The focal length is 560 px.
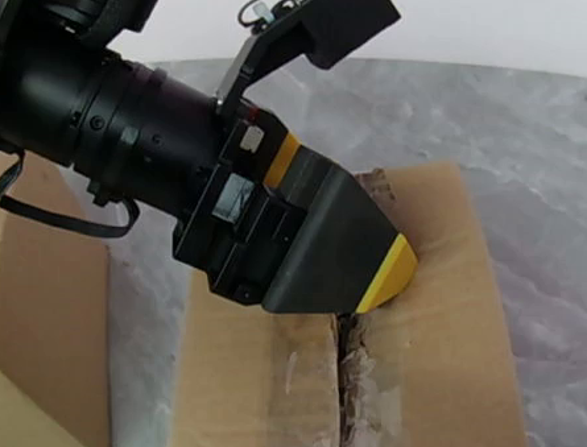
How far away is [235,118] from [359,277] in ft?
0.269

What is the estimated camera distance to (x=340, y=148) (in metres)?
0.542

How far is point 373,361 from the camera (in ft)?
0.673

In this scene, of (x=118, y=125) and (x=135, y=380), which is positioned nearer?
(x=118, y=125)

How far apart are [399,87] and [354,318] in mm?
422

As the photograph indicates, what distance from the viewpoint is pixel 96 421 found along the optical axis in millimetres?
367

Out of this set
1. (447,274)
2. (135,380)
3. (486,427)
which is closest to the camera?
(486,427)

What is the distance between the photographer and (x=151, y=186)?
0.227m

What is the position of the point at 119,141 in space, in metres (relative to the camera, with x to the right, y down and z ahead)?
(-0.070, -0.033, 0.214)

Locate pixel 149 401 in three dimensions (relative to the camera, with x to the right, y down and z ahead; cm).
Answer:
(-11.1, 13.3, 39.8)

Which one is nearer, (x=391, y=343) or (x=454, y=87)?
(x=391, y=343)

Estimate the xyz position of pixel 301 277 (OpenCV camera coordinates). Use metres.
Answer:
(0.003, 0.020, 0.204)

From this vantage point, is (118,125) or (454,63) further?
(454,63)

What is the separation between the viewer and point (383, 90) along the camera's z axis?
593 mm

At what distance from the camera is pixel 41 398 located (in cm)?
29.9

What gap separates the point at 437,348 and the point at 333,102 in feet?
1.418

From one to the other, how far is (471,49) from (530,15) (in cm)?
8.4

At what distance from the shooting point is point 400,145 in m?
0.525

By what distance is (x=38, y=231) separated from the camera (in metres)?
0.368

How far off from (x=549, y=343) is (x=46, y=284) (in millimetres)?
353

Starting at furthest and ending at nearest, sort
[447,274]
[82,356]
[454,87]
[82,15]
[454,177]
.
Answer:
[454,87]
[82,356]
[454,177]
[447,274]
[82,15]

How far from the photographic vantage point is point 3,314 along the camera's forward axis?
0.933 ft

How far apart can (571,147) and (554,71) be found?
13.0 centimetres
